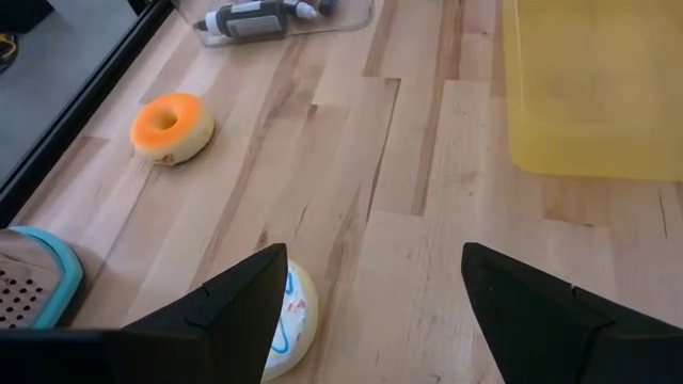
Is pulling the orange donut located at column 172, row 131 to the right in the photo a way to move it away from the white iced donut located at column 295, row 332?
no
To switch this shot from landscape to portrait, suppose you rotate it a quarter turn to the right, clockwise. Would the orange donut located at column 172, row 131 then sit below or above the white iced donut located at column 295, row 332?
above
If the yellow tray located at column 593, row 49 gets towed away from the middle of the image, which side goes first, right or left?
right
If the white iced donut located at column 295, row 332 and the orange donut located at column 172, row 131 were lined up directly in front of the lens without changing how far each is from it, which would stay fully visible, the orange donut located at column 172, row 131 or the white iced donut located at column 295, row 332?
the white iced donut
